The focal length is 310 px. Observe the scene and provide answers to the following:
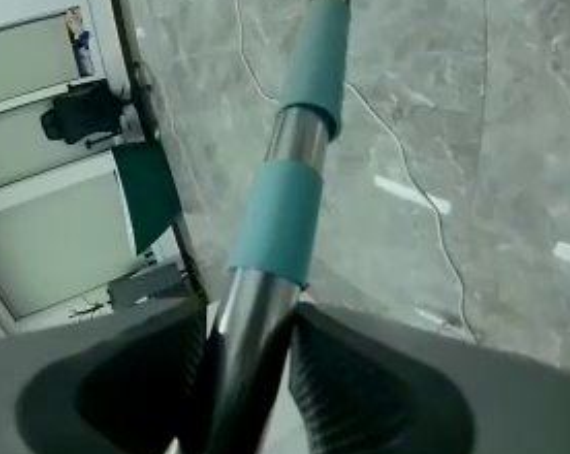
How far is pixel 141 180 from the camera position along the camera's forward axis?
2.922 metres

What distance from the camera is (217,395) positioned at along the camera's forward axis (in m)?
0.094

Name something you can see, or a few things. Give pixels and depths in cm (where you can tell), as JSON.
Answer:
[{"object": "teal collar", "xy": [286, 201]}, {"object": "pole", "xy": [240, 368], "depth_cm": 9.8}]

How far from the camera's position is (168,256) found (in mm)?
3894

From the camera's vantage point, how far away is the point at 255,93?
1.123m

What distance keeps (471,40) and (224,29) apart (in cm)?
99.1

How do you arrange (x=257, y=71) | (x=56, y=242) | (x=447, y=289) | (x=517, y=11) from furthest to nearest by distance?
(x=56, y=242) → (x=257, y=71) → (x=447, y=289) → (x=517, y=11)

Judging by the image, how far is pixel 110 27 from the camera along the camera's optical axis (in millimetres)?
2492

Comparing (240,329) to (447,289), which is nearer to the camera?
(240,329)

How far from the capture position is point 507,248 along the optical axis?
0.601 metres

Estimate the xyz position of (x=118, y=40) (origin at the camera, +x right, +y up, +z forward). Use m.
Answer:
(-1.763, 1.921, 2.597)

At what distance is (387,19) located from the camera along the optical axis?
55.5 cm

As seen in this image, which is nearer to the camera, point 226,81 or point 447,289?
point 447,289

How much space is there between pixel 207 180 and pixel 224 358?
2110 mm

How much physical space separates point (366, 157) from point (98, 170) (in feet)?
11.110

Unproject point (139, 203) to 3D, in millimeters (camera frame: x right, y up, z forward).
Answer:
(-1473, 198, 2965)

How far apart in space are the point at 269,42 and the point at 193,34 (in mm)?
713

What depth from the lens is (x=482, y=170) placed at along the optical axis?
22.49 inches
